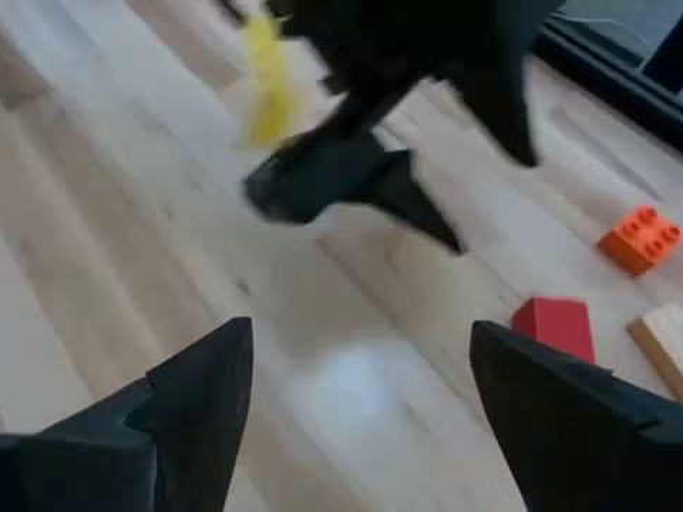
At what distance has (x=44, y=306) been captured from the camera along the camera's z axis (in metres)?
0.27

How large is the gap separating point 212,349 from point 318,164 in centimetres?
10.1

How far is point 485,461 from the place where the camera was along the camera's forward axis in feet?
0.78

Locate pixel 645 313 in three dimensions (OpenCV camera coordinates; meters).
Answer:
(0.179, 0.034, 0.278)

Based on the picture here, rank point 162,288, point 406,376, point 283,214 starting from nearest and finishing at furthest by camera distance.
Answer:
point 283,214
point 406,376
point 162,288

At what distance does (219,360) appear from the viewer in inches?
3.21

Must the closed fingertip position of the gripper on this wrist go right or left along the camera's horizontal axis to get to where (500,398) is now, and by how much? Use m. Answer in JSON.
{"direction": "right", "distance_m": 0.025}

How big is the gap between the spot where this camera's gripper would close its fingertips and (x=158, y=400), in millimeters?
55

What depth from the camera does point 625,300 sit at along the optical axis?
0.924 feet

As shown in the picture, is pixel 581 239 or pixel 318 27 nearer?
pixel 318 27

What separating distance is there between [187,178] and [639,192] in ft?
1.01

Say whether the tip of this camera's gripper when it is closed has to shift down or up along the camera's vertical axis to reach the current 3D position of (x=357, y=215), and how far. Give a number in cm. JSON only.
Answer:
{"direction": "up", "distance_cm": 4.5}

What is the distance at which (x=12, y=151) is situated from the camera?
12.72 inches

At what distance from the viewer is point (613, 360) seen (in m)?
0.26

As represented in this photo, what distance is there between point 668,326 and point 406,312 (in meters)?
0.14

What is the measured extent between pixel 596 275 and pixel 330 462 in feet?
0.64

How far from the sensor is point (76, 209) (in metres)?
0.30

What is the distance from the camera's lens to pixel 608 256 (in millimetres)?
295

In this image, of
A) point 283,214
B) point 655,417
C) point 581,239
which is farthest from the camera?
point 581,239

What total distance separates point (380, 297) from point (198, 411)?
0.21 m

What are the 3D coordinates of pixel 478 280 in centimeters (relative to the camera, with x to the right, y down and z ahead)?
(8.3, 1.5, 28.5)

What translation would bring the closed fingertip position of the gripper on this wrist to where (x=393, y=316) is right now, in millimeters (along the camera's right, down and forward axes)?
(24, 17, 163)

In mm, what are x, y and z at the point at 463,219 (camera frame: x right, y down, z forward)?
(79, -24, 305)

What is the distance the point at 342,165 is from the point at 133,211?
18.7 cm

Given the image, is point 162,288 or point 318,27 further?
point 162,288

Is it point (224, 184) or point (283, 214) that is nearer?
point (283, 214)

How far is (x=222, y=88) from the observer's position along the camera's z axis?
0.36 meters
